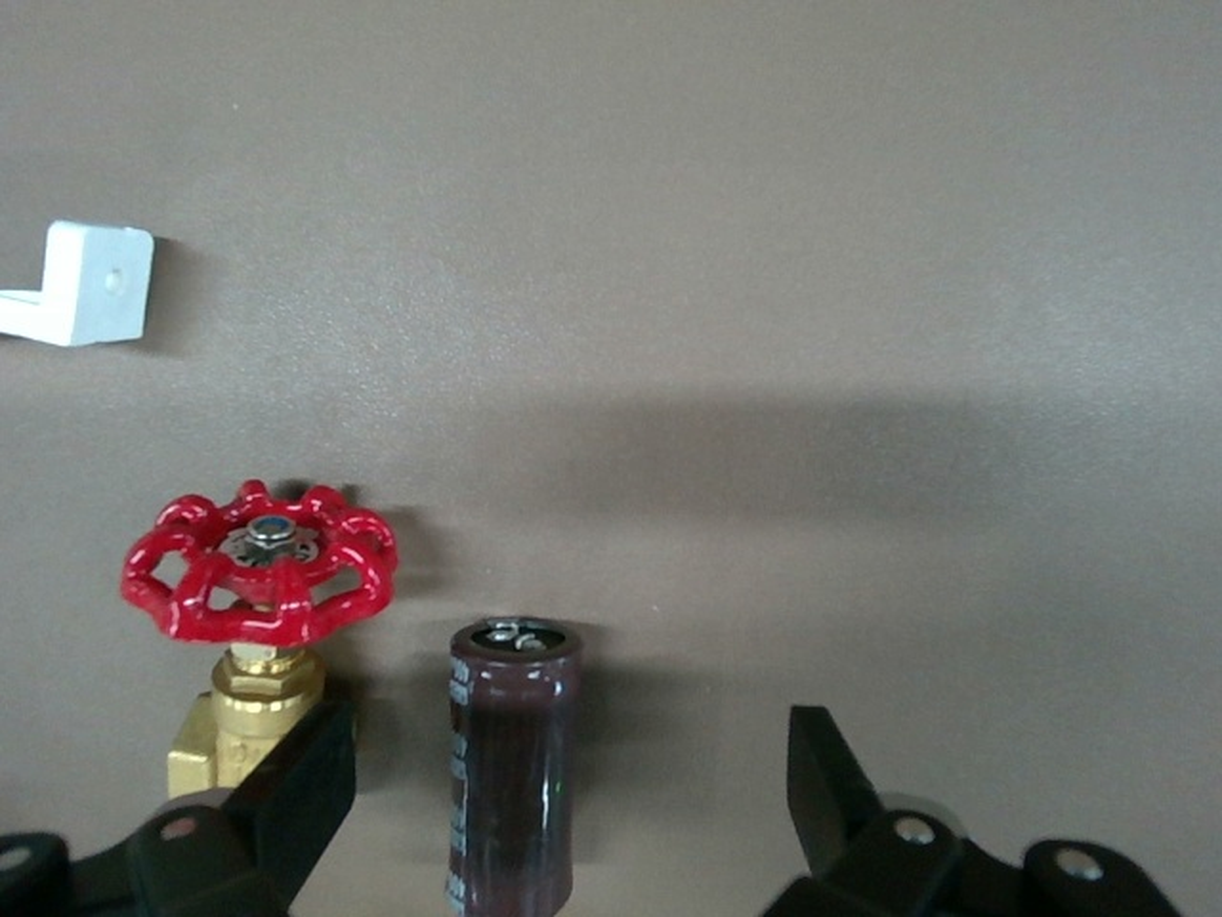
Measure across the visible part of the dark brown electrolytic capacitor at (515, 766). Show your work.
Physical size ≈ 2.5 cm
Edge pixels: (452, 766), (570, 767)
Size in pixels = √((570 - 452)² + (767 - 766)²) = 118 px
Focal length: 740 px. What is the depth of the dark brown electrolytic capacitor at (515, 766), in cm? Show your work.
Depth = focal length × physical size / size in pixels = 740 × 2.5 / 118 = 15.7 cm
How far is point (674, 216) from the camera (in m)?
0.173
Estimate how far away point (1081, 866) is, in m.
0.094
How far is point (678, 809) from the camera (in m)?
0.187
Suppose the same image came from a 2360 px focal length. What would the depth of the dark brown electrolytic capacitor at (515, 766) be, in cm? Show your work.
Depth = focal length × physical size / size in pixels = 2360 × 2.5 / 118 = 50.0 cm
